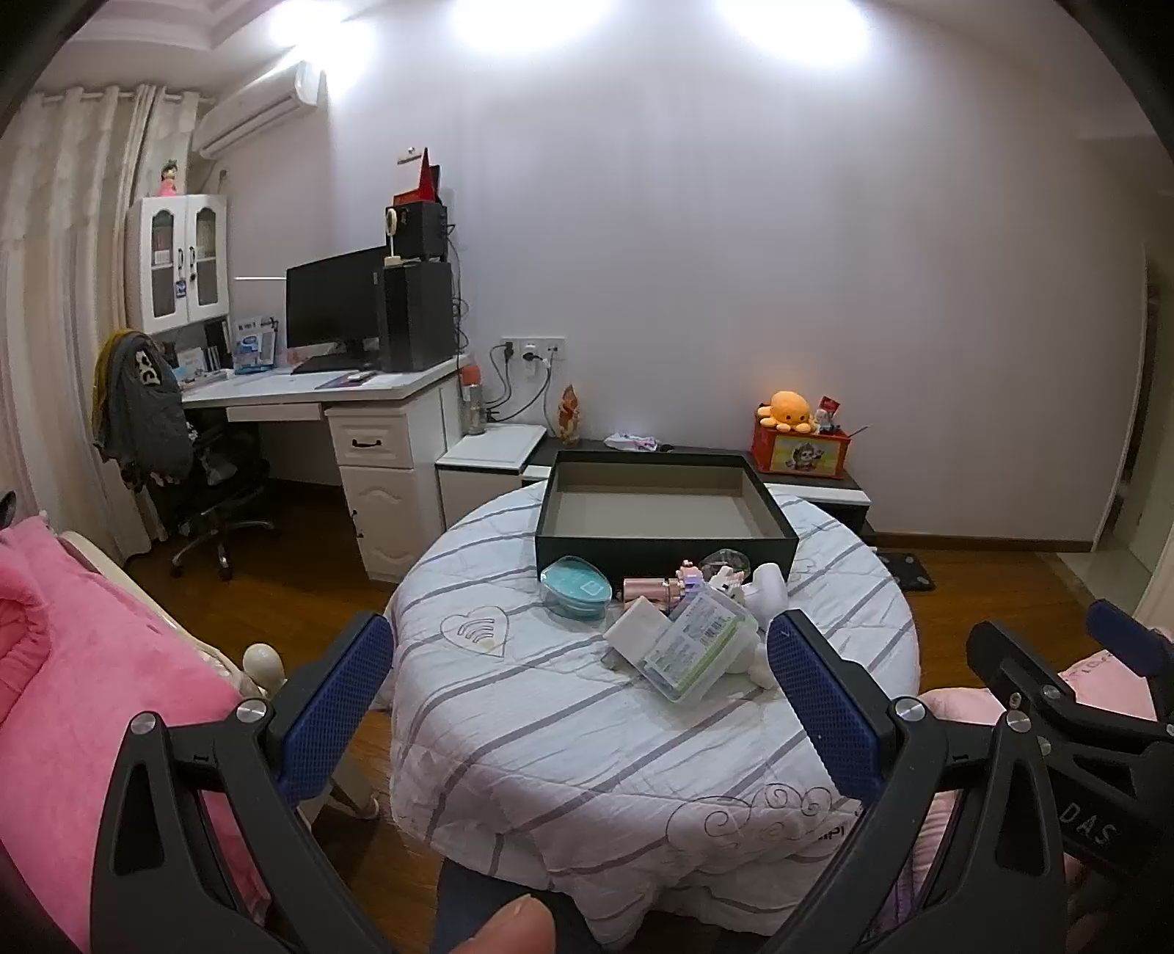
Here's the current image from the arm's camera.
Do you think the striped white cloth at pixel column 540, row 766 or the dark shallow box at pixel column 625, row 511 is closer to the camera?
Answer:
striped white cloth
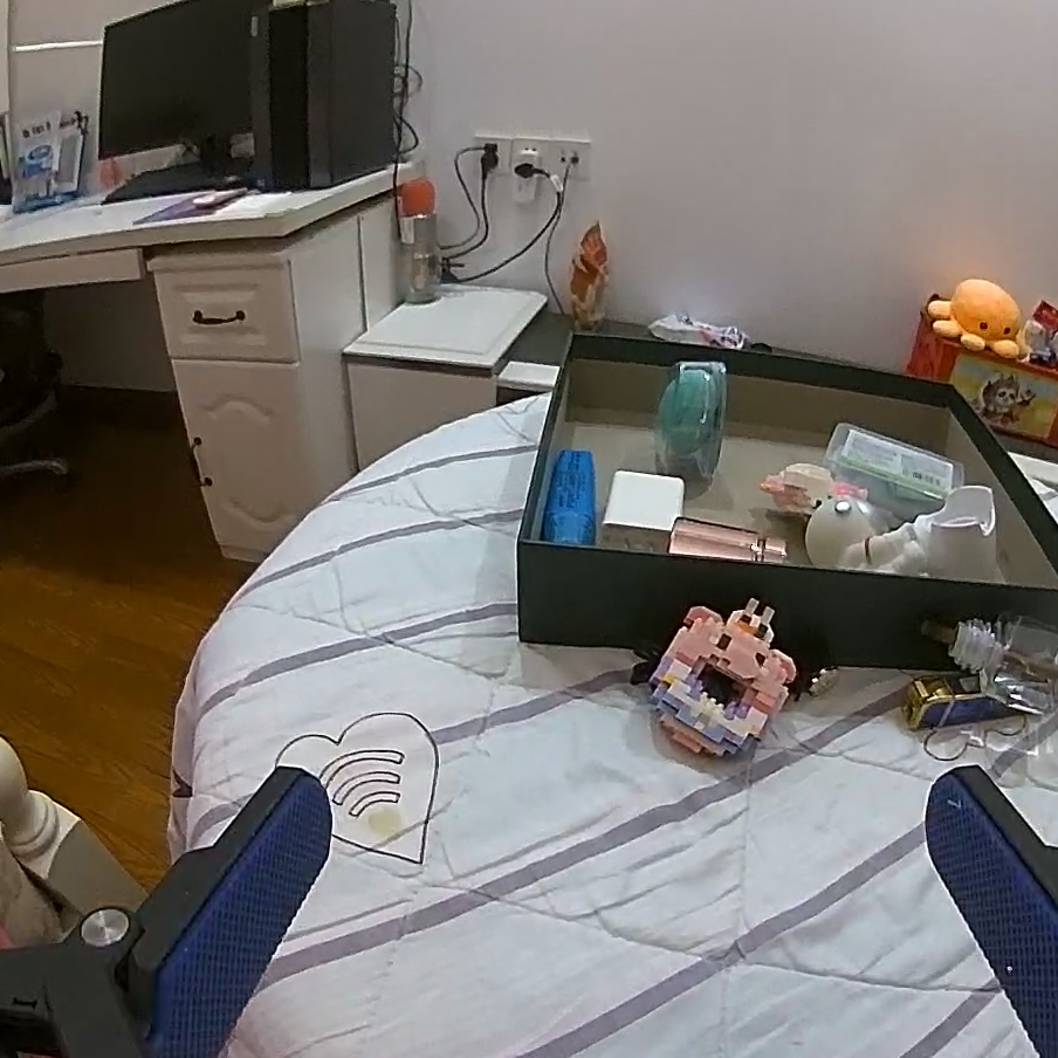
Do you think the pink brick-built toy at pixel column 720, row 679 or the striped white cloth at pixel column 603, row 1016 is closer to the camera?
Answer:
striped white cloth
